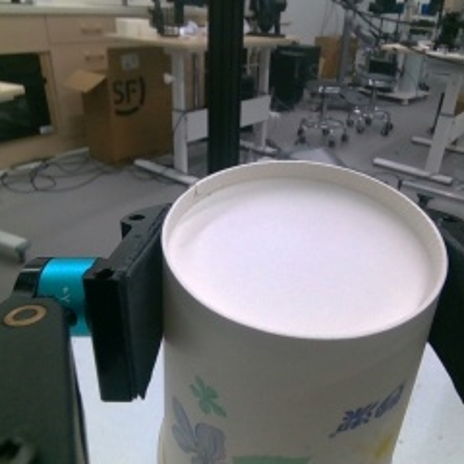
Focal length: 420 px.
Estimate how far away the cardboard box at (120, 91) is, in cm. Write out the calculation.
Physical size ≈ 62.1 cm
Edges: (112, 47), (133, 157)
Size in the image = √((133 − 112)² + (157 − 47)²) = 112 px
Distance = focal length × physical size / size in the image = 420 × 62.1 / 112 = 232.9 cm
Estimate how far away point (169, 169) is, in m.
2.41
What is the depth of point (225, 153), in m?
1.38
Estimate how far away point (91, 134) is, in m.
2.52
